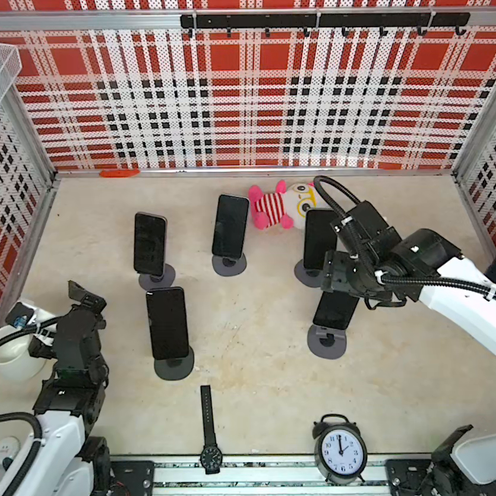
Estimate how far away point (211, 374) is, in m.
0.879
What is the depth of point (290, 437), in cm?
80.7
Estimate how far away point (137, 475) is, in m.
0.752
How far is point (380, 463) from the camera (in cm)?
78.2
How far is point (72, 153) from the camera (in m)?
1.225
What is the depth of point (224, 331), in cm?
93.6
